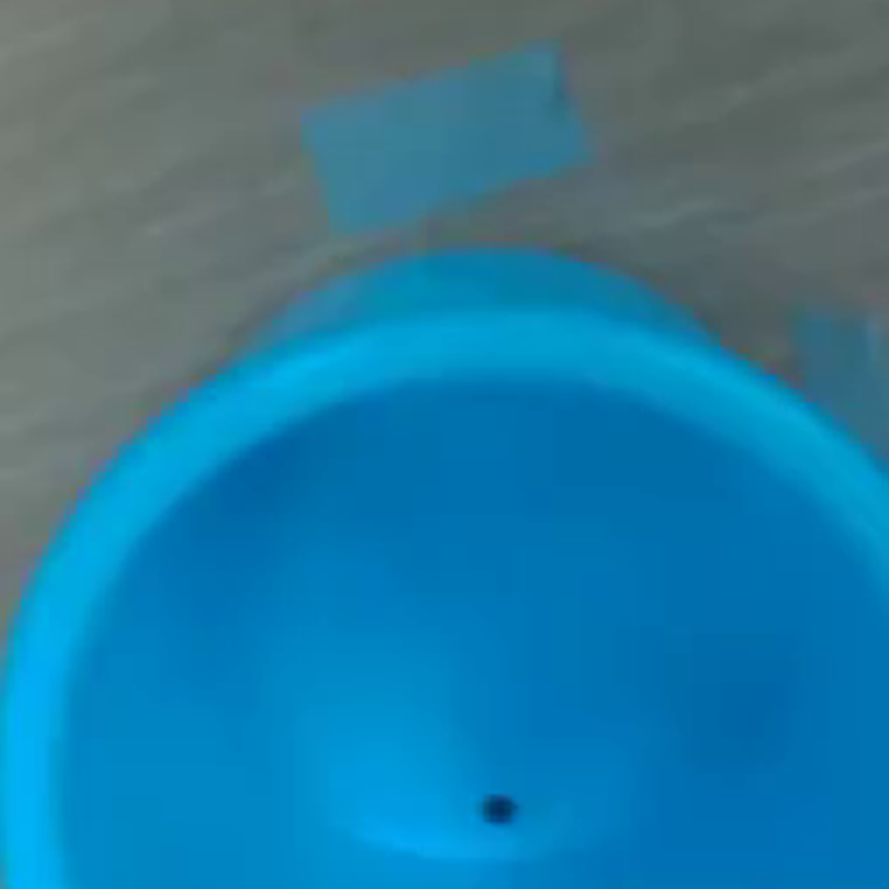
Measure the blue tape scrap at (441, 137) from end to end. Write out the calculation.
Actual size ≈ 3.3 cm
Edge pixels: (321, 178), (570, 95)
Size in the image = sqrt((570 - 321)^2 + (178 - 95)^2) = 262 px
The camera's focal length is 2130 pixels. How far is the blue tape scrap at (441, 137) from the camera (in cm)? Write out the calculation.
Depth = focal length * actual size / size in the image = 2130 * 3.3 / 262 = 26.8 cm
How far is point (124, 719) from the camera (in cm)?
24.0
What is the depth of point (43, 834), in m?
0.221
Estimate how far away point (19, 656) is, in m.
0.215
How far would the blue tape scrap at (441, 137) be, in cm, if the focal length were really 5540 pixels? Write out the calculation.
Depth = focal length * actual size / size in the image = 5540 * 3.3 / 262 = 69.8 cm
